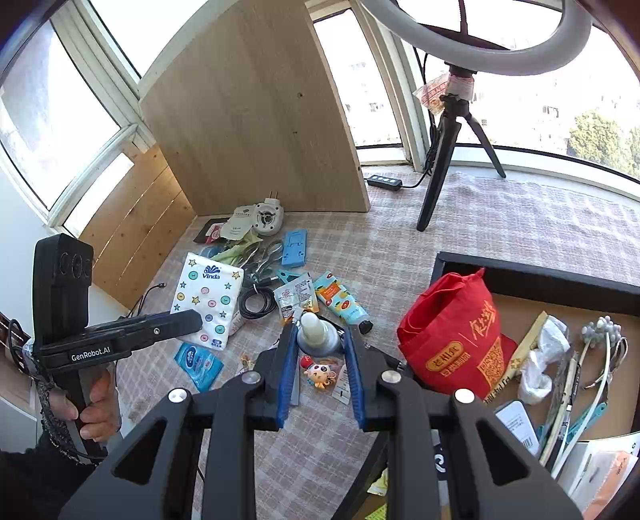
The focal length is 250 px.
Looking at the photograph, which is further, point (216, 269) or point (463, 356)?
point (216, 269)

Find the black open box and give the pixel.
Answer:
[536,275]

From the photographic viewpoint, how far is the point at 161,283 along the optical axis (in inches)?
21.28

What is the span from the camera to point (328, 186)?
386mm

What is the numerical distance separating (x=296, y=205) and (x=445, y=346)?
364 mm

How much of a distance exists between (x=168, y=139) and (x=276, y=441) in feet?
2.23

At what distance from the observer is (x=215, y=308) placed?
0.19 metres

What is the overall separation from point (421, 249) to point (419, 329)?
0.504 feet

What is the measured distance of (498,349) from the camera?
0.16 metres

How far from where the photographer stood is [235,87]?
0.31 meters

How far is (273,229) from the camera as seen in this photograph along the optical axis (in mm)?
427

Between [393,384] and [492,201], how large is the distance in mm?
354

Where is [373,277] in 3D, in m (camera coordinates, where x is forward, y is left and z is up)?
(0.316, -0.069, -0.014)

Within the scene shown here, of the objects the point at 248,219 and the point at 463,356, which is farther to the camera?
the point at 248,219

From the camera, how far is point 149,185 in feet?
1.89

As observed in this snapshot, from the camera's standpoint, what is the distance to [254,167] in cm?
42.9

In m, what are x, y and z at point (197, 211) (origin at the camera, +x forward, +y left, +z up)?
(0.659, 0.368, 0.166)

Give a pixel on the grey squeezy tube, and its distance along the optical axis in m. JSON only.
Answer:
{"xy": [317, 334], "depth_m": 0.102}

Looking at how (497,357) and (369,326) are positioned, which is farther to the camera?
(369,326)
